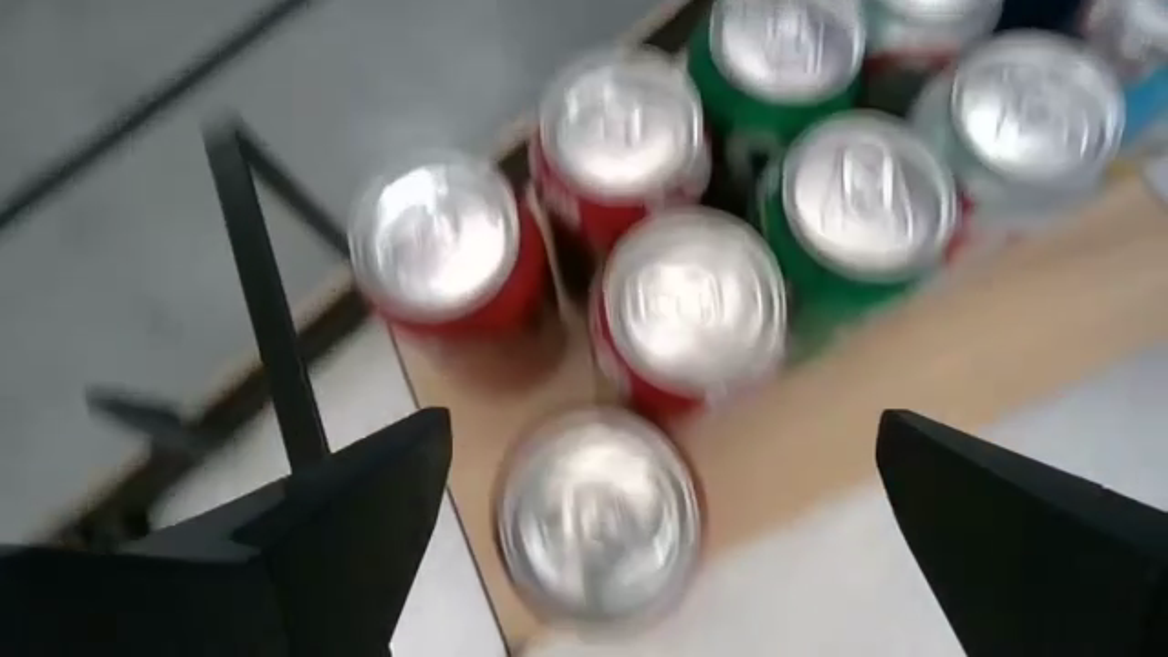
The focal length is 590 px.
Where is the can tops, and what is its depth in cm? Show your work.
Pixel: (599, 511)
Edge pixels: (495, 516), (701, 516)
Size in the image = 701 - 495 = 206 px
True size ~ 5.7 cm
Distance = focal length * true size / size in the image = 590 * 5.7 / 206 = 16.3 cm
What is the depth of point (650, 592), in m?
0.157
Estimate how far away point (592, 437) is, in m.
0.167
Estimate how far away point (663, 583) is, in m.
0.158
